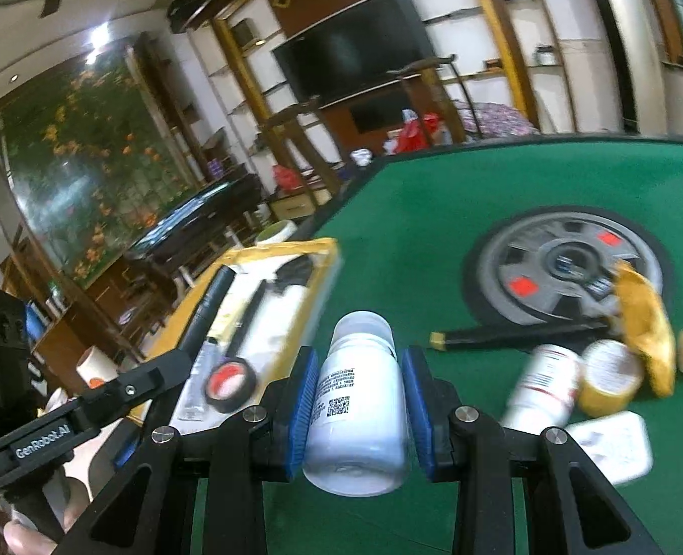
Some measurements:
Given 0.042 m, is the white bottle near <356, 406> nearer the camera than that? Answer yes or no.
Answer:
no
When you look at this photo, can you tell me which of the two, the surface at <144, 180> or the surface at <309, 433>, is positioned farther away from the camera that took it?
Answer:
The surface at <144, 180> is further.
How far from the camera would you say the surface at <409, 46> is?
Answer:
It's about 1.52 m away.
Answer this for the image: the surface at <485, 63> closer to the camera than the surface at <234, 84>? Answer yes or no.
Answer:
yes
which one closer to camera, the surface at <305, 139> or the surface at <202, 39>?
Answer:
The surface at <305, 139>, it seems.
